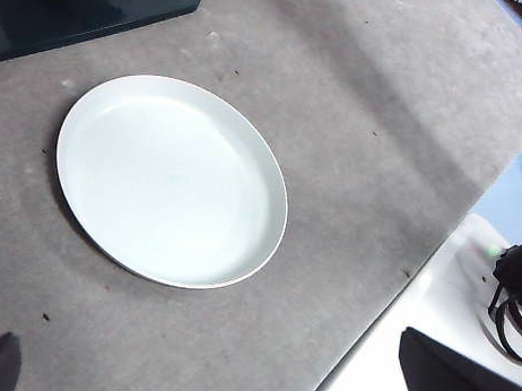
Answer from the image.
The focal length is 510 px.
the plate z-depth (mm): 404
width across the plate (mm): 187
